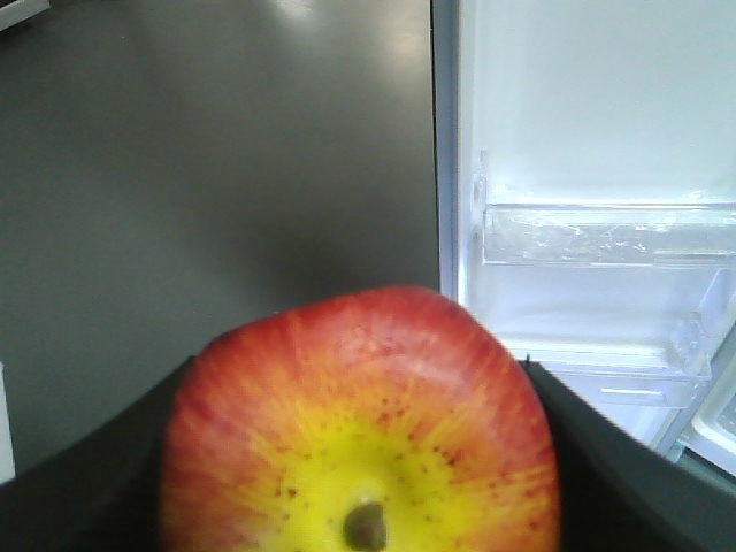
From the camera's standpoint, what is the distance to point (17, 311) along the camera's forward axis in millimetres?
1363

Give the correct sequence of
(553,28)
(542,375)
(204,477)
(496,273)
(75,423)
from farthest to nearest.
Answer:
1. (75,423)
2. (496,273)
3. (553,28)
4. (542,375)
5. (204,477)

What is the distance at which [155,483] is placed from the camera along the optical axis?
8.4cm

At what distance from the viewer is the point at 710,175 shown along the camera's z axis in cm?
55.0

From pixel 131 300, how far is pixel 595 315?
1.04m

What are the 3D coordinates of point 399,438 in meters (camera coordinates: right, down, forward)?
(0.005, 0.029, 0.089)

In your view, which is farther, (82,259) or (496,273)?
(82,259)

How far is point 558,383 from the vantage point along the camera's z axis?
107 millimetres

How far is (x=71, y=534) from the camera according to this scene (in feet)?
0.22

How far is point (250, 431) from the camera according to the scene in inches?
3.41

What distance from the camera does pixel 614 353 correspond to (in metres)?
0.77

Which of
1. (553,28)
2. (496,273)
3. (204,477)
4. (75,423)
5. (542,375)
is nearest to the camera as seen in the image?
(204,477)

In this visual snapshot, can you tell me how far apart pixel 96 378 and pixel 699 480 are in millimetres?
1494

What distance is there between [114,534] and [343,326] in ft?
0.14

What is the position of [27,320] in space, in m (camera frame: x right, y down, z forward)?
(-0.821, 0.155, 1.375)

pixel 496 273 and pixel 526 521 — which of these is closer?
pixel 526 521

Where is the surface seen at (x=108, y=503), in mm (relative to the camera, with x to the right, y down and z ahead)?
(-32, 31, 71)

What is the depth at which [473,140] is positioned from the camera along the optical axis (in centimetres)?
51.8

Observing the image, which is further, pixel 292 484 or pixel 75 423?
pixel 75 423

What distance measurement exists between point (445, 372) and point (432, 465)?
0.01 metres

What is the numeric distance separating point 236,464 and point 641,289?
2.265 feet

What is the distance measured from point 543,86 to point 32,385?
1401 millimetres

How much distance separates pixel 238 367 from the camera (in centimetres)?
9.2
